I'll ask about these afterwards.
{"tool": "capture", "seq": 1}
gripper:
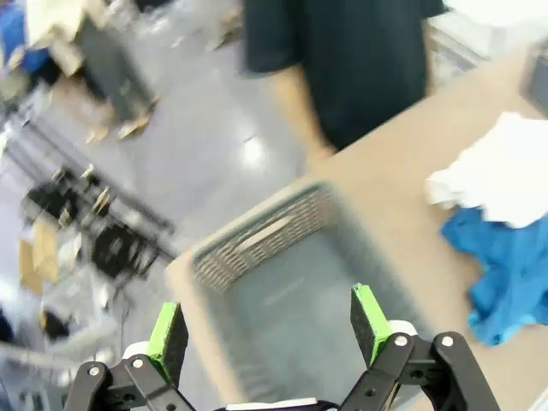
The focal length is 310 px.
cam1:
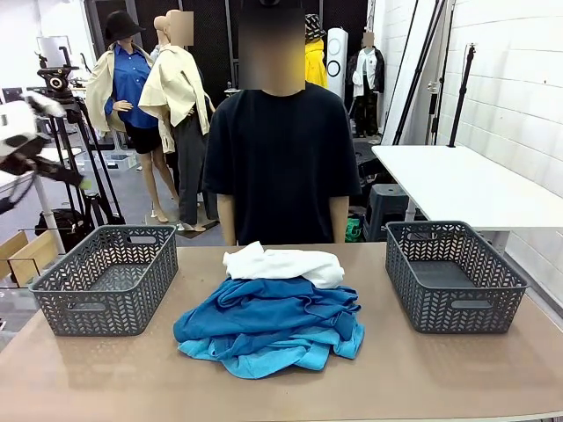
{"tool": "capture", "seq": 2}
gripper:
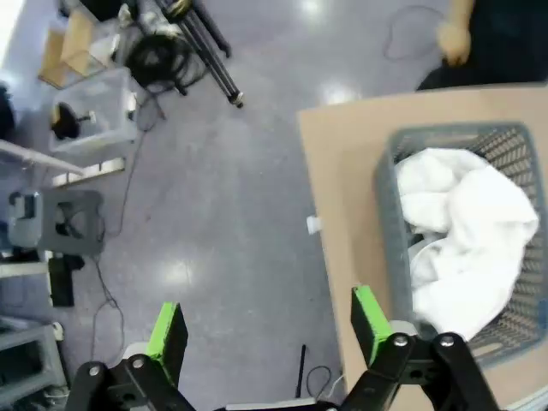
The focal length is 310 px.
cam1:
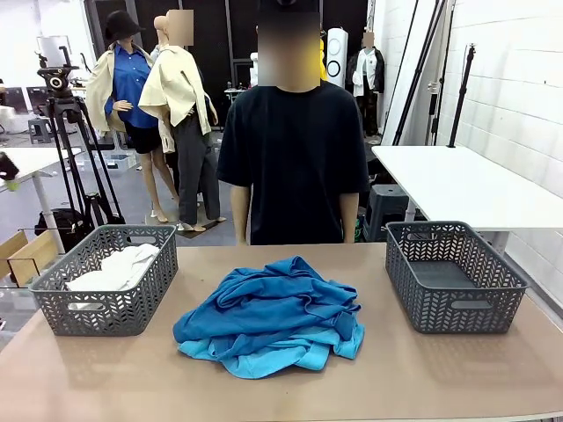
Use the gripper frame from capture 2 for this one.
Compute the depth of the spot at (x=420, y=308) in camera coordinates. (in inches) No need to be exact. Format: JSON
{"value_in": 14}

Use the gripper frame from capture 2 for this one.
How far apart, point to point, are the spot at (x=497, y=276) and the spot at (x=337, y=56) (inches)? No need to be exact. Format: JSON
{"value_in": 53}

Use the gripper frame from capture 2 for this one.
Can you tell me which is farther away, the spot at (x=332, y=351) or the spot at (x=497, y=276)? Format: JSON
{"value": "spot at (x=332, y=351)"}

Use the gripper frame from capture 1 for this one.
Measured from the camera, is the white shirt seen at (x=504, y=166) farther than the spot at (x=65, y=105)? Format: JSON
{"value": false}

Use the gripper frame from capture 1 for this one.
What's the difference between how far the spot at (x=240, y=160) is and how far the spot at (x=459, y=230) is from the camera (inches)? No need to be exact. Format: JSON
{"value_in": 54}

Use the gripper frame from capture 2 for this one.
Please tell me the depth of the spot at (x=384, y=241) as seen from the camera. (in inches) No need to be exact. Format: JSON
{"value_in": 16}

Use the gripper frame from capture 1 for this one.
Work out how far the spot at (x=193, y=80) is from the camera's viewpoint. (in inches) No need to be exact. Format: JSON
{"value_in": 92}

